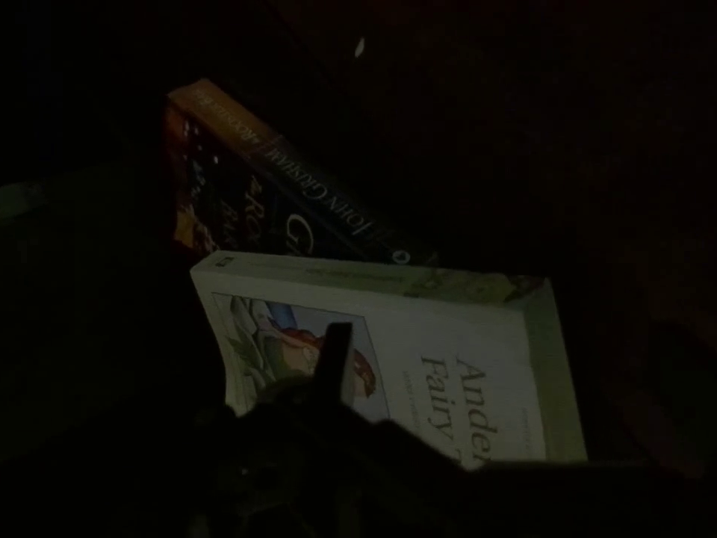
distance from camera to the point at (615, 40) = 16.7 cm.
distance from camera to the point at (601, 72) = 17.3 cm.
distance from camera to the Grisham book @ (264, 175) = 28.3 cm.
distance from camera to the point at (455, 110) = 22.0 cm.
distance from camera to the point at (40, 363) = 35.9 cm.
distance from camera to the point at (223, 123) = 30.8 cm.
